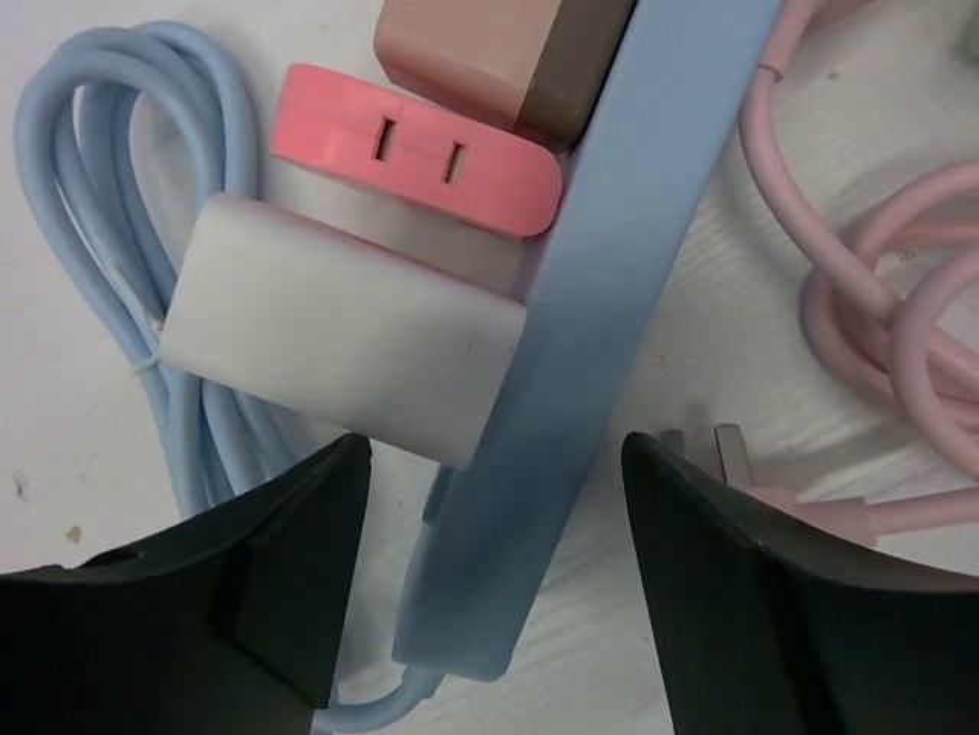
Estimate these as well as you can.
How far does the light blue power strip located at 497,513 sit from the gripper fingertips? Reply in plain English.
I estimate 22 mm.
